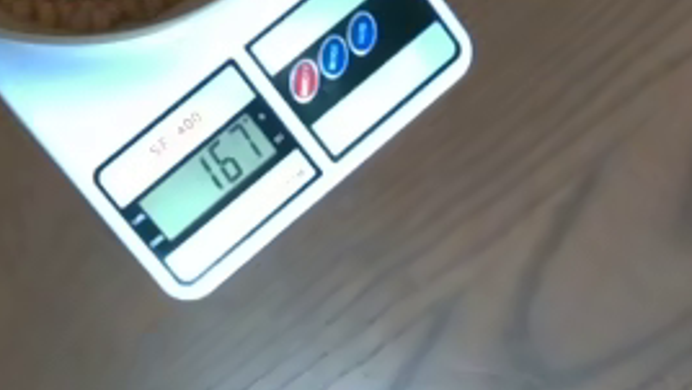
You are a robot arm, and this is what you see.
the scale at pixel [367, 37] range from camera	32 cm
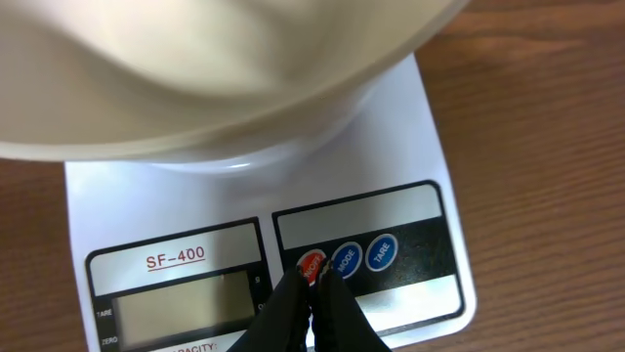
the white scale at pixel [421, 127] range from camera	13 cm
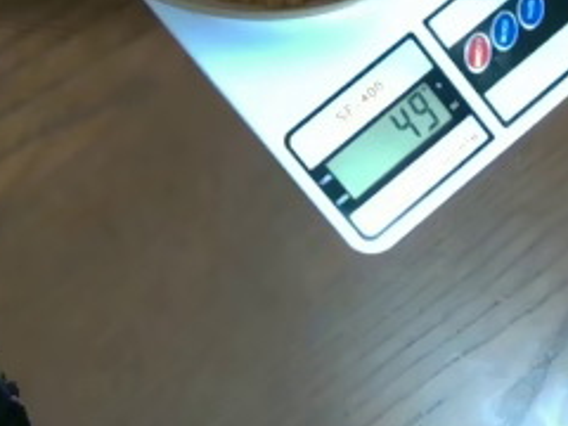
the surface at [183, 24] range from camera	31 cm
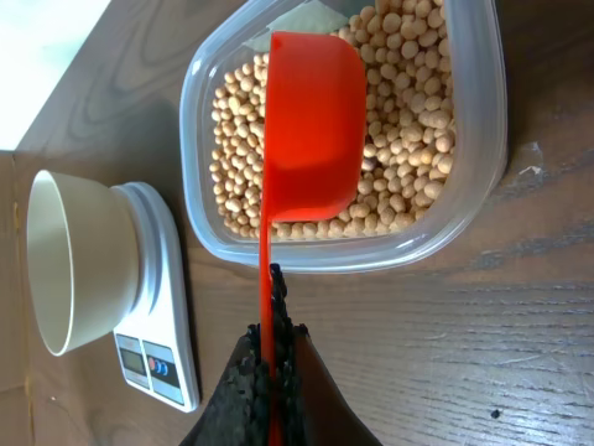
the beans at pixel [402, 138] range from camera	17 cm
